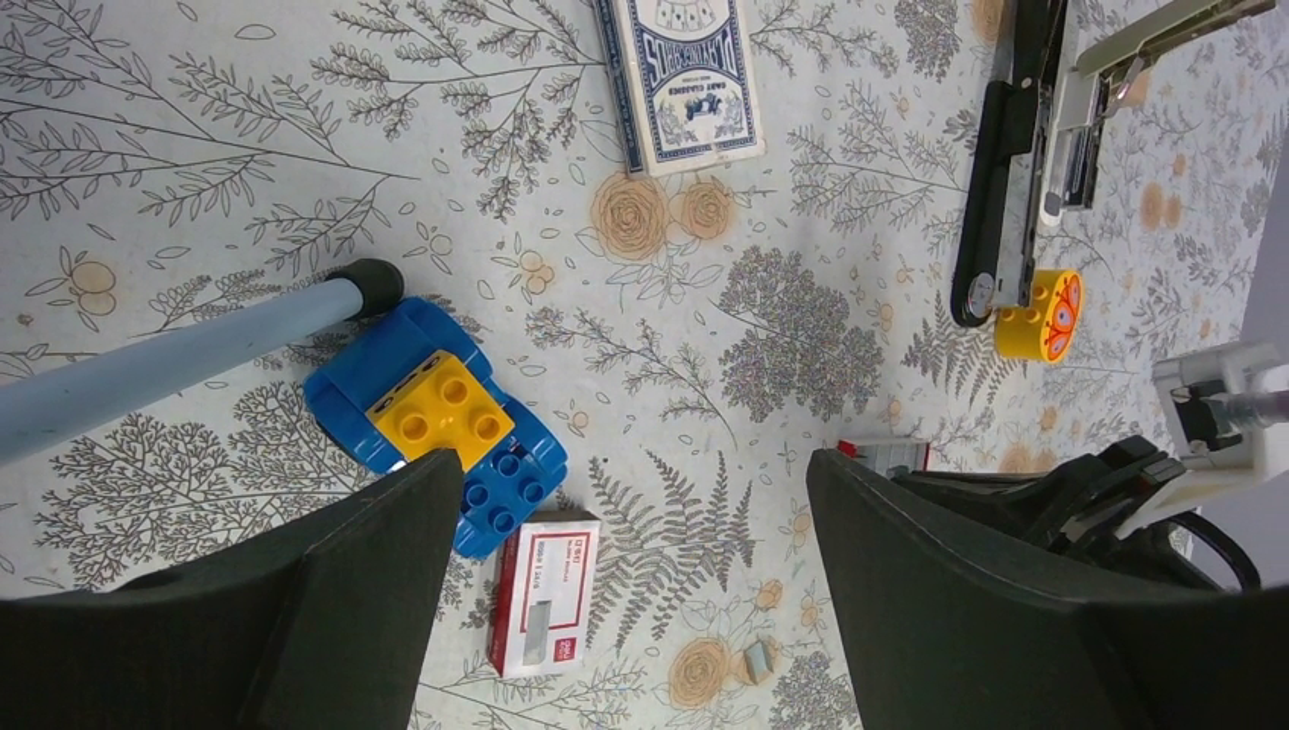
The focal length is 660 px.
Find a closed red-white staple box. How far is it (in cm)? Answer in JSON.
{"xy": [540, 598], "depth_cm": 27.4}
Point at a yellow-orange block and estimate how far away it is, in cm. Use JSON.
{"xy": [1041, 315], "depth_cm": 41.8}
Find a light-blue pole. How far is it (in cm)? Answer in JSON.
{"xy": [183, 358], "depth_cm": 14.4}
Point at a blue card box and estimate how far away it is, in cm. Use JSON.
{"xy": [684, 69], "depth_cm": 27.2}
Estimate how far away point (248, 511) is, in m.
0.228
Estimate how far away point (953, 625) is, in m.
0.081
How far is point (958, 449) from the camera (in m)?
0.440
